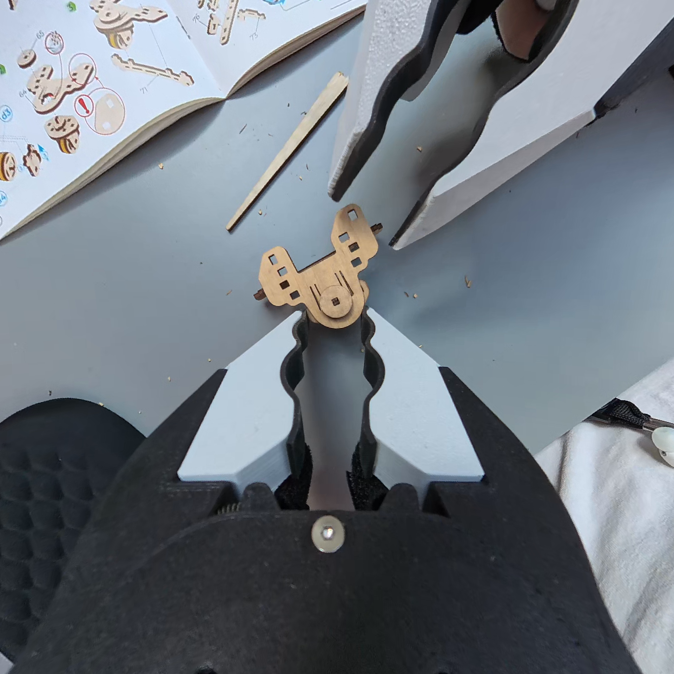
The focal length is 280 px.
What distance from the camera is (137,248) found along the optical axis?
0.16m

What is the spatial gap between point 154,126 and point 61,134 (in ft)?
0.16

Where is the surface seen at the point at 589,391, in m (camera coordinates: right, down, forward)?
(0.149, 0.032, 0.167)

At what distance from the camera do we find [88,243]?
15.8 cm

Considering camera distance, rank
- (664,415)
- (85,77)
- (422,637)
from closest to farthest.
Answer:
(422,637) < (85,77) < (664,415)

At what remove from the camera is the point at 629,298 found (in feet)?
0.54

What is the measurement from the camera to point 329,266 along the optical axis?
129 millimetres

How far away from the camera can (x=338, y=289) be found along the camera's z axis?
0.13 meters

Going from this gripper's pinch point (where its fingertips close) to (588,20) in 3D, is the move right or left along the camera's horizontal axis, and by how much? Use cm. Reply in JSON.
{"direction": "right", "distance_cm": 6.2}

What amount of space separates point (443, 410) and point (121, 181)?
19.9 cm

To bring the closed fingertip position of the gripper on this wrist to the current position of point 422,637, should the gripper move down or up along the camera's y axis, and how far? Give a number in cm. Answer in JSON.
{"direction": "down", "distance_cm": 5.6}

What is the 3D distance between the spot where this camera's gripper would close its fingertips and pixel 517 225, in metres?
0.12

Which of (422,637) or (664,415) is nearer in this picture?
(422,637)

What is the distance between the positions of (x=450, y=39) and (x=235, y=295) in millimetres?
146

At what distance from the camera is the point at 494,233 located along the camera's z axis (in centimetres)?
16.1

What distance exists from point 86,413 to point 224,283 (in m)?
0.10

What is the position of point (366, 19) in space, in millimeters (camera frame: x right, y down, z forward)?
(9, -96, 86)

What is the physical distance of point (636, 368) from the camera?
16.6 centimetres

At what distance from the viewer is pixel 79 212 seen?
6.20 inches

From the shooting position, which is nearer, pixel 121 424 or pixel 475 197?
pixel 475 197

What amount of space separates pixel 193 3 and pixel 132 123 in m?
0.07

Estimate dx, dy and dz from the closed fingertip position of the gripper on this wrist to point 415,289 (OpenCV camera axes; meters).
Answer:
(0.046, -0.013, 0.010)

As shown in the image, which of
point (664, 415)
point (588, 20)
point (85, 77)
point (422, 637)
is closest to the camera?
point (422, 637)

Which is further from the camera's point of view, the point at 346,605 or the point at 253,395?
the point at 253,395

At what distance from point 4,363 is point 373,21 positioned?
24.0cm

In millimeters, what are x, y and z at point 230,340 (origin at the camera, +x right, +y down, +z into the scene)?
(-61, 2, 162)

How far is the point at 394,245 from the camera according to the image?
111 millimetres
